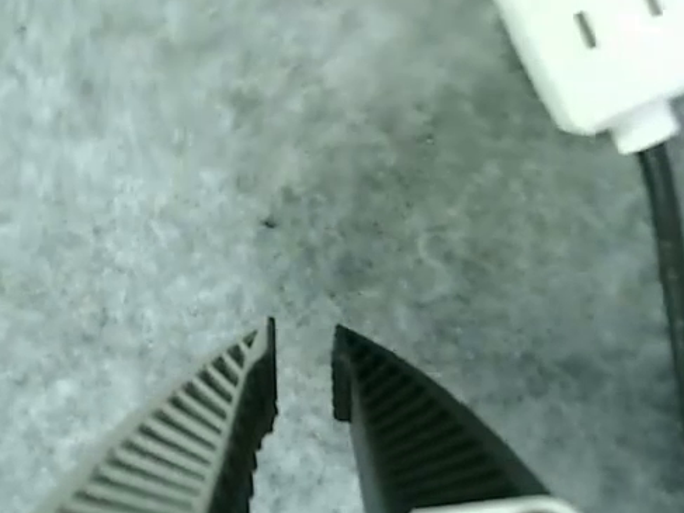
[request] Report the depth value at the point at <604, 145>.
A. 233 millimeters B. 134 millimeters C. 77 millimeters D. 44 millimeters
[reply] B
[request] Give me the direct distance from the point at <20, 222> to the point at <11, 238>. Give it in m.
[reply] 0.004 meters
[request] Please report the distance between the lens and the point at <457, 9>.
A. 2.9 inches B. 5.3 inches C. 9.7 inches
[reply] B
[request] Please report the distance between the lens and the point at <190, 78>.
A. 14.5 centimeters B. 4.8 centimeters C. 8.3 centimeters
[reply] A
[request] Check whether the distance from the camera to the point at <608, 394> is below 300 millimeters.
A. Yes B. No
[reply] A
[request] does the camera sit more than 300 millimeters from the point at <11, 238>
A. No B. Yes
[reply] A
